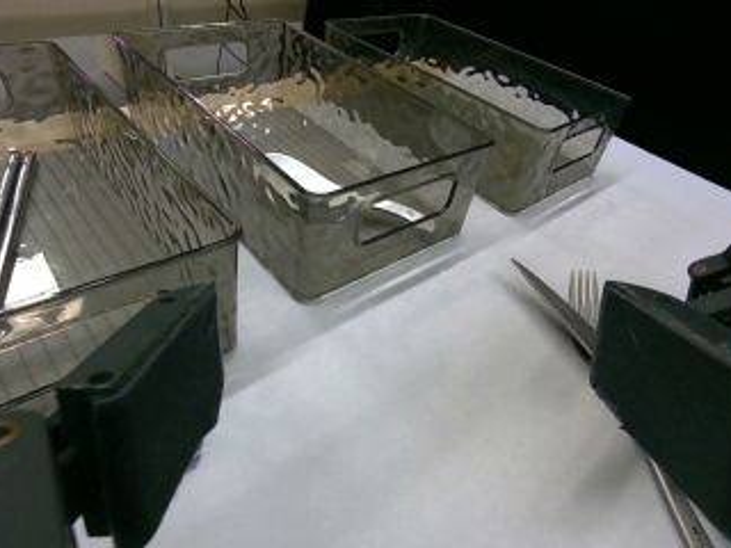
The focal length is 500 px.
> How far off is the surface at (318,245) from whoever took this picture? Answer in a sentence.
That's 27.0 centimetres.
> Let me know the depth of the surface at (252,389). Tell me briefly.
Around 24.4 centimetres.
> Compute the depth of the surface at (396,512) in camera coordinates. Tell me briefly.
21.0 centimetres, roughly.
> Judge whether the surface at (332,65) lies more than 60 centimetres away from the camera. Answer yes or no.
No.
